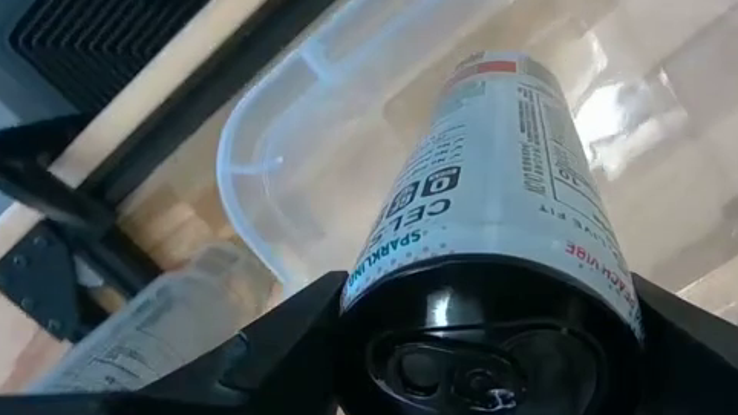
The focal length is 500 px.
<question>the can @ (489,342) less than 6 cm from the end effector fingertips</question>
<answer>Yep.</answer>
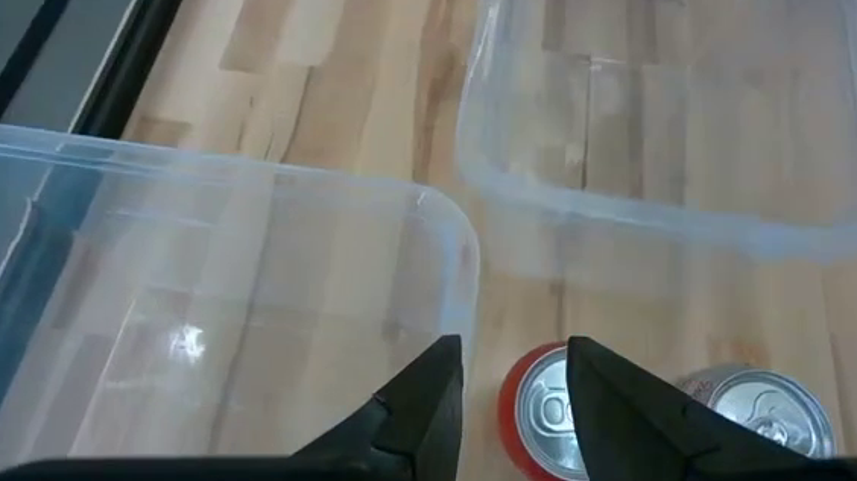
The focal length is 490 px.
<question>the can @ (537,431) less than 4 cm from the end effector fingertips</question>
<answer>Nope.</answer>
